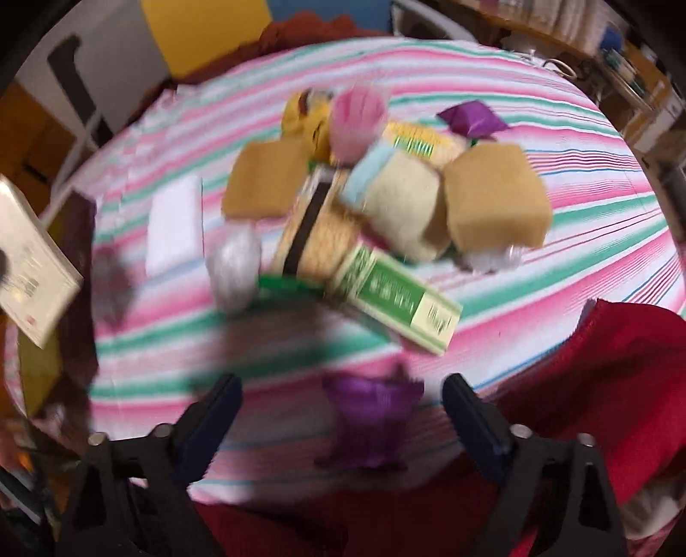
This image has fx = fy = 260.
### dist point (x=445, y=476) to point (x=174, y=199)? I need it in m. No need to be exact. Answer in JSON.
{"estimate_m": 0.32}

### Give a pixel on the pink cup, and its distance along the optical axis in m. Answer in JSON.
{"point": [356, 115], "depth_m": 0.13}

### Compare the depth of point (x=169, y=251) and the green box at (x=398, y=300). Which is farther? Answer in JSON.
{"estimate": "point (x=169, y=251)"}

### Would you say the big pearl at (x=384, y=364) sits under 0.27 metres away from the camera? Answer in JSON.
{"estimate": null}

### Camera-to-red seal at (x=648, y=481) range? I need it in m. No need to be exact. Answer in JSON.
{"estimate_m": null}

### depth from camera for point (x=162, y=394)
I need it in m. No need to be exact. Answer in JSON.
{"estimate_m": 0.17}

